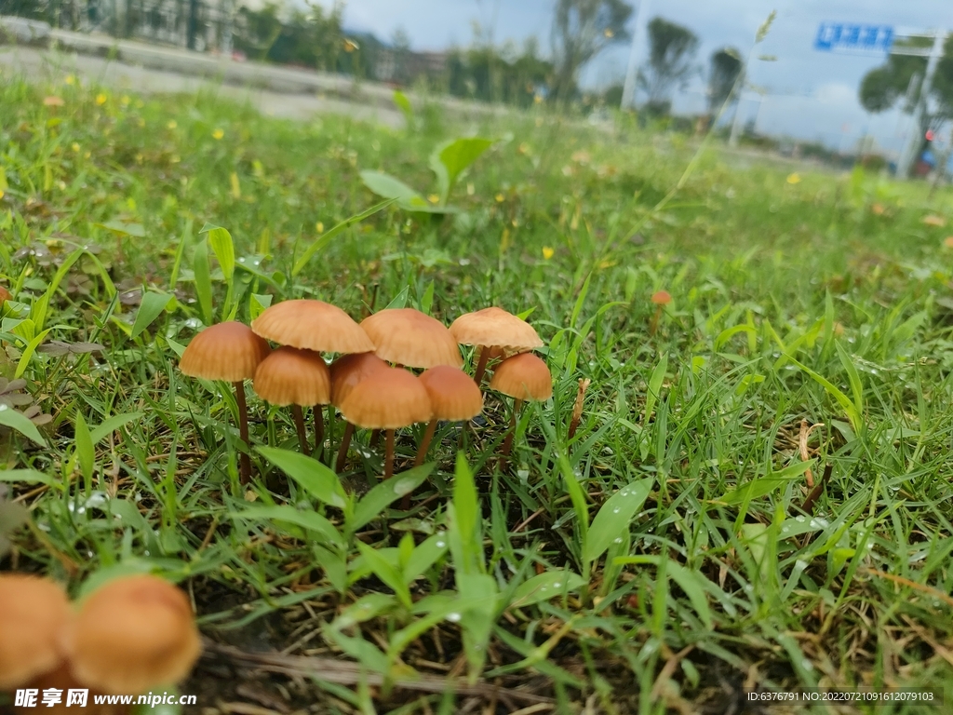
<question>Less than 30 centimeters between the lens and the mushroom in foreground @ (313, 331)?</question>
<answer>yes</answer>
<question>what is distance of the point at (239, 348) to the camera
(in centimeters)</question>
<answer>17.5</answer>
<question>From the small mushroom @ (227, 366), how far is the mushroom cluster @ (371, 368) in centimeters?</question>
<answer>3.3</answer>
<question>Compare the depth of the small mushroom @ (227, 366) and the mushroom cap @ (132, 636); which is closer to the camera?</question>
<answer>mushroom cap</answer>
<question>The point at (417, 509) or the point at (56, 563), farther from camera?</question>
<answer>point at (417, 509)</answer>
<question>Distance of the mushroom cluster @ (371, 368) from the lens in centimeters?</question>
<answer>17.3</answer>
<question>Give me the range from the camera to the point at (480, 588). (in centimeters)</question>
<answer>15.2</answer>
